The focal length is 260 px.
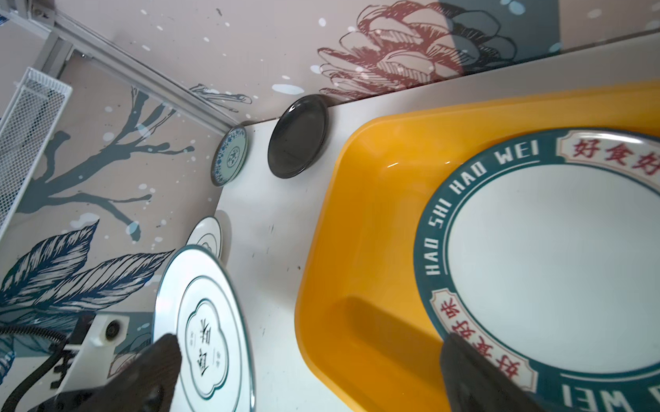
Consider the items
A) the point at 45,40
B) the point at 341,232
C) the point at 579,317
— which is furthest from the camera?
the point at 45,40

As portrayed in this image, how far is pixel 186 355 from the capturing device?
0.241 m

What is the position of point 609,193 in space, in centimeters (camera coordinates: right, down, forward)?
(19.0, -0.9, 19.5)

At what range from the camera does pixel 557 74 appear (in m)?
0.262

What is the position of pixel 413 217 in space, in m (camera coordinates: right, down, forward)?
(0.091, 0.011, 0.304)

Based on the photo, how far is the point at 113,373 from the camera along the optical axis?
0.555 metres

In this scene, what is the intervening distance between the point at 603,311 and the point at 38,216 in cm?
74.9

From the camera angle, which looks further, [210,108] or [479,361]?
[210,108]

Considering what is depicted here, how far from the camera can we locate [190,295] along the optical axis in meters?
0.240

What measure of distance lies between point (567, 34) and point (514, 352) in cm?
27.4

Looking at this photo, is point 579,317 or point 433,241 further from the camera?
point 433,241

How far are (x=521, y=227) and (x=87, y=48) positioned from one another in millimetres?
700

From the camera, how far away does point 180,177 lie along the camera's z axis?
61.6 centimetres

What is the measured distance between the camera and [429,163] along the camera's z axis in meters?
0.302

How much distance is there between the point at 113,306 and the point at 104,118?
1.216ft

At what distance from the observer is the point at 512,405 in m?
0.069

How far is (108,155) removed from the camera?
1.671 ft

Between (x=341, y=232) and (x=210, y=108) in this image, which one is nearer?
(x=341, y=232)

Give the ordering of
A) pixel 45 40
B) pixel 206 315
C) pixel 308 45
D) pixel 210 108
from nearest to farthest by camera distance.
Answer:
pixel 206 315, pixel 308 45, pixel 45 40, pixel 210 108

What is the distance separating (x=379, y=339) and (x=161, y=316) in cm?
23.2

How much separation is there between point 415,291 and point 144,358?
0.253 meters

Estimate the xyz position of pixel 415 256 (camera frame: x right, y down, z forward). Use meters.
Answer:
(0.077, 0.043, 0.252)

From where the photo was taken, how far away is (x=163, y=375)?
3.26 inches
